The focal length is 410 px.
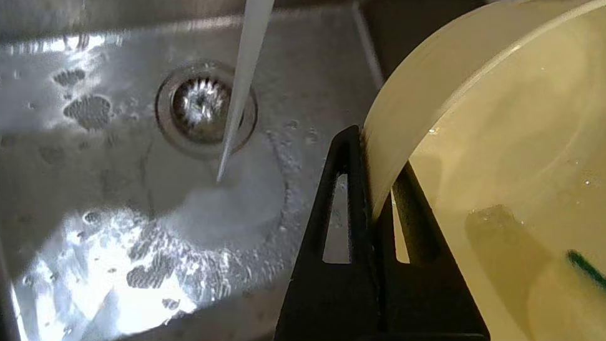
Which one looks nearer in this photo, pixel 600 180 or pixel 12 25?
pixel 600 180

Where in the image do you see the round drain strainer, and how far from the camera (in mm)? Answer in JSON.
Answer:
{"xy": [200, 105], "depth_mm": 487}

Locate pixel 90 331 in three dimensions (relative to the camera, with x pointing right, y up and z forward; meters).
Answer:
(-0.213, -0.161, 0.425)

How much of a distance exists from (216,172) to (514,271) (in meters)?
0.371

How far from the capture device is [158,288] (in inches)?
17.59

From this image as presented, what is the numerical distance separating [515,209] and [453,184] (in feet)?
0.098

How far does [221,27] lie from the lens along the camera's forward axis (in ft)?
1.665

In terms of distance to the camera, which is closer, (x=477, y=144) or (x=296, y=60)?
(x=477, y=144)

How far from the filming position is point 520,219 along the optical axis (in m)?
0.173

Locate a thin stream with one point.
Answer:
(246,47)

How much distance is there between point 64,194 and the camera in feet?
1.433

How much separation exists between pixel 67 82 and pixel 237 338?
333 millimetres

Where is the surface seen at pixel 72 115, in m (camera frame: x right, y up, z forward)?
(-0.247, 0.060, 0.448)

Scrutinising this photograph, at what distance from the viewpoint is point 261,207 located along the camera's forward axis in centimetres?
48.9

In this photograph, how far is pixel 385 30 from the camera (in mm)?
508

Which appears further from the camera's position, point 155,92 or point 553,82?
point 155,92

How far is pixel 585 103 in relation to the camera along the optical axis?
0.154 meters

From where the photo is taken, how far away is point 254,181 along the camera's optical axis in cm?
49.1

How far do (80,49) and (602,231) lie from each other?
49.8 centimetres
